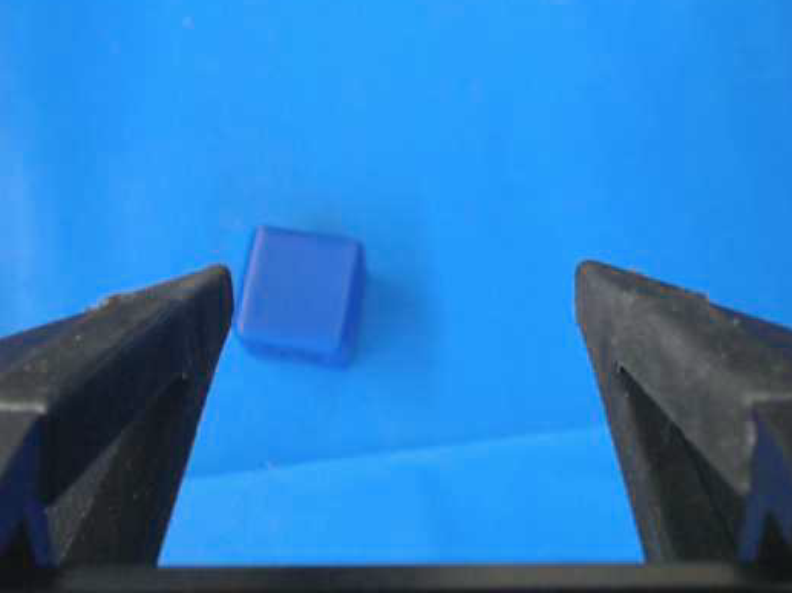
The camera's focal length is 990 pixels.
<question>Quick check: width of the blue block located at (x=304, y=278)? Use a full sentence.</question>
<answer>From the image, the width of the blue block located at (x=304, y=278) is estimated at 42 mm.</answer>
